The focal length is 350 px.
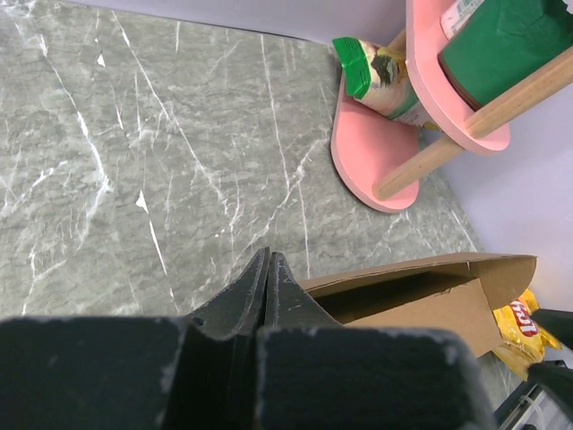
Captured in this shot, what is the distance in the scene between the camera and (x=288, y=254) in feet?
1.482

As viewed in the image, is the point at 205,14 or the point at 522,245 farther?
the point at 522,245

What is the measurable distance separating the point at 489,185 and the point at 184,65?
610 millimetres

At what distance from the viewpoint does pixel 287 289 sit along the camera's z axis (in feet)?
0.327

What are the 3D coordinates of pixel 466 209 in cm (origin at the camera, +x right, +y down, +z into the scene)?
(38.7, -1.7, 74.7)

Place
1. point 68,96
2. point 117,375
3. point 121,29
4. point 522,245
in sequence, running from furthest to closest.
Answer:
point 522,245 > point 121,29 > point 68,96 > point 117,375

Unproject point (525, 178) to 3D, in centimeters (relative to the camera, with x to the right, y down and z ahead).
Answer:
(44.7, -7.2, 64.7)

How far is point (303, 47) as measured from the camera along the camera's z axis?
26.00 inches

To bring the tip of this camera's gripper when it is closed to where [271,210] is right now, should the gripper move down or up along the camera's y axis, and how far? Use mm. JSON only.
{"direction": "up", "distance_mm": 26}

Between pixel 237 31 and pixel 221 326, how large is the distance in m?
0.613

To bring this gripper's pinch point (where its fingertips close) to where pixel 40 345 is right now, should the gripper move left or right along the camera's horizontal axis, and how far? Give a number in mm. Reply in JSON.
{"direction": "left", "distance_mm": 17}

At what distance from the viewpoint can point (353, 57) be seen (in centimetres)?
59.7

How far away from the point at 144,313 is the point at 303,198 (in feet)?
0.853

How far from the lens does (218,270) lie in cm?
39.7

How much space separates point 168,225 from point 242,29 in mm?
398

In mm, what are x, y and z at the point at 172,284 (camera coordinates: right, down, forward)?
(-118, 70, 365)

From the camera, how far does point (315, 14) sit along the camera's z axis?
2.090 feet

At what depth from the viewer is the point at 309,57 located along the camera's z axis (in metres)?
0.657

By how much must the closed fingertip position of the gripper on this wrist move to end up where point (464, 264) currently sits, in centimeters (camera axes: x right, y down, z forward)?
(16.6, 2.5, 16.3)

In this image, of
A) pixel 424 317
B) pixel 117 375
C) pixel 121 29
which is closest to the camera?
pixel 117 375

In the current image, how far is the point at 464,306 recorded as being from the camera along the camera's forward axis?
291 millimetres

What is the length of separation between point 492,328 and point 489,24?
32.6 centimetres

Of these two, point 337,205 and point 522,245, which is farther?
point 522,245

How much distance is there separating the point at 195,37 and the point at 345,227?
0.366 m

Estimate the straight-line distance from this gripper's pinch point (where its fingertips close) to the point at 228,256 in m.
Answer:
0.268

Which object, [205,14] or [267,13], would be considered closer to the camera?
[205,14]

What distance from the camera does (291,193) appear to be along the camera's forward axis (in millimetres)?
497
